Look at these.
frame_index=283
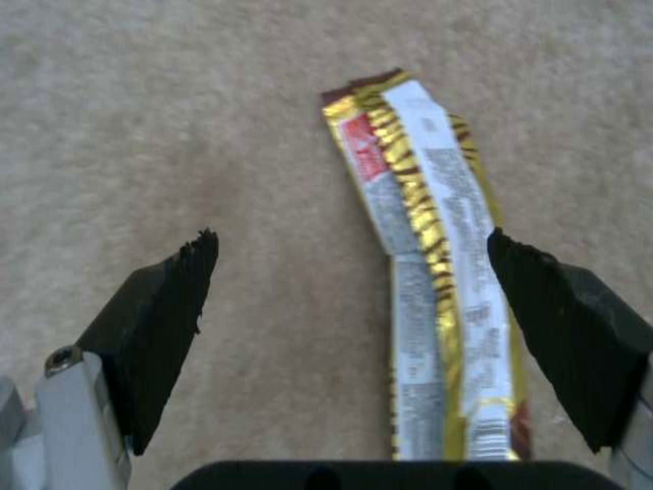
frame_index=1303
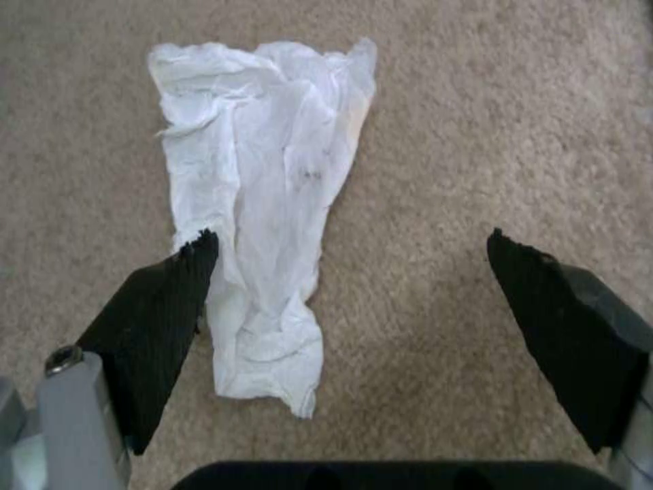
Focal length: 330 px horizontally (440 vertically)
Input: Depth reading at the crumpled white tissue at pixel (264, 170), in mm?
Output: roughly 139 mm
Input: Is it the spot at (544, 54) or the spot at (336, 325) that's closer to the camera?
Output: the spot at (336, 325)
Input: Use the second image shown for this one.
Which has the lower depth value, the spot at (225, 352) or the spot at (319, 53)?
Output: the spot at (225, 352)
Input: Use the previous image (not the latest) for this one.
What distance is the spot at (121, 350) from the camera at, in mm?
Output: roughly 71 mm
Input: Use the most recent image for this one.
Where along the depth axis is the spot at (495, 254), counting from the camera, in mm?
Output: roughly 118 mm
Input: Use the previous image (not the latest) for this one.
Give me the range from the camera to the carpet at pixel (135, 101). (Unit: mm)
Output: roughly 208 mm
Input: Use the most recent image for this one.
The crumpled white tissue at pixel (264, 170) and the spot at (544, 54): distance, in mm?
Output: roughly 134 mm
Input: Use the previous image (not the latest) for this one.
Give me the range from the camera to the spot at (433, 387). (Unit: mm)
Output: roughly 172 mm
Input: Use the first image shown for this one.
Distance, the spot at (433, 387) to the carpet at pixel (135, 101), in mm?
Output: roughly 219 mm
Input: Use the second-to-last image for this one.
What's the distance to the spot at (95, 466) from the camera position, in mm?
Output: roughly 55 mm
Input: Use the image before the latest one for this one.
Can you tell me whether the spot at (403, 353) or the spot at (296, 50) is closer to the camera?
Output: the spot at (403, 353)
